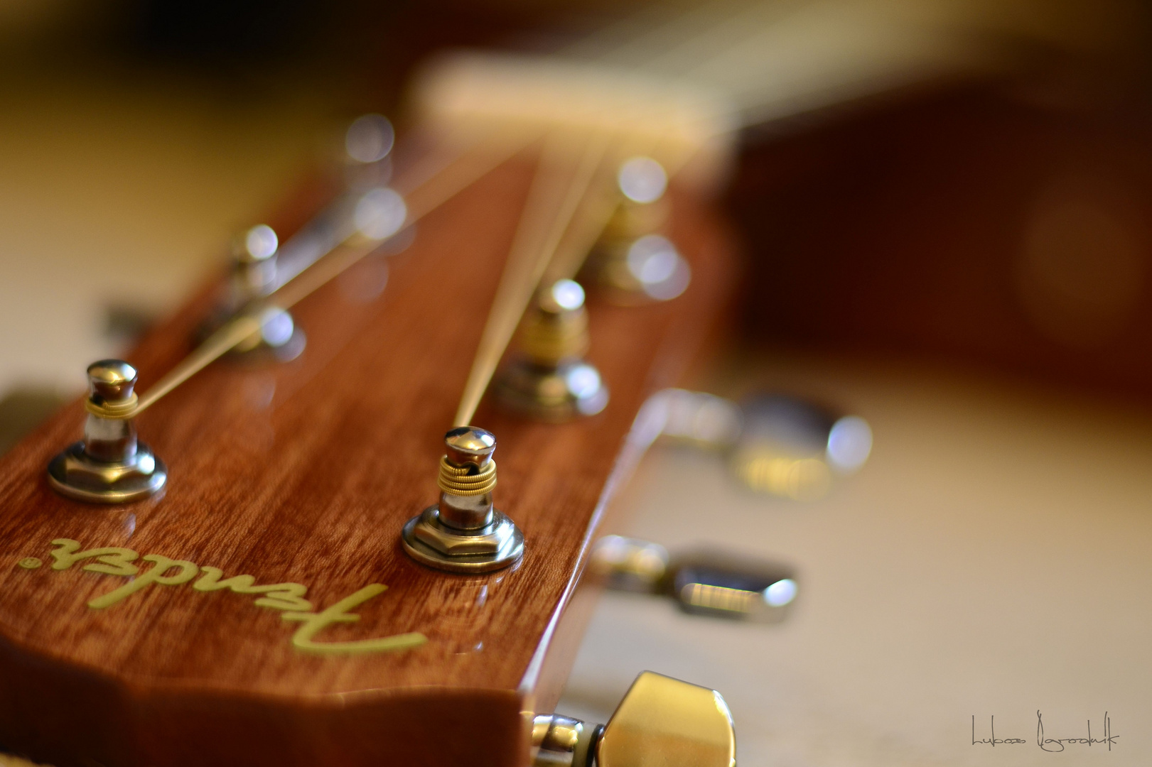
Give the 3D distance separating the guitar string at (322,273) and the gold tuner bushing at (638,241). The actual distance between the guitar string at (322,273) and the gold tuner bushing at (638,241) is close to 5.6 cm.
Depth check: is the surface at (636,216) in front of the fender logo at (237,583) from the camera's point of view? no
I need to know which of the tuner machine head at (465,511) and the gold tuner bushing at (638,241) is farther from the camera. Comparing the tuner machine head at (465,511) with the gold tuner bushing at (638,241), the object at greater depth is the gold tuner bushing.
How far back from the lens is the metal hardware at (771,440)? The estimated depth of the metal hardware at (771,440) from the camera is 26.5 cm.
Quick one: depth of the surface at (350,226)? Looking through the camera, the surface at (350,226) is about 27.2 cm away.
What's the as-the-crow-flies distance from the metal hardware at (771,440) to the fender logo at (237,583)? The straight-line distance between the metal hardware at (771,440) and the fender logo at (237,583) is 10.6 cm.
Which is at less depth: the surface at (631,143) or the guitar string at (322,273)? Of the surface at (631,143) and the guitar string at (322,273), the shallower in depth is the guitar string at (322,273).
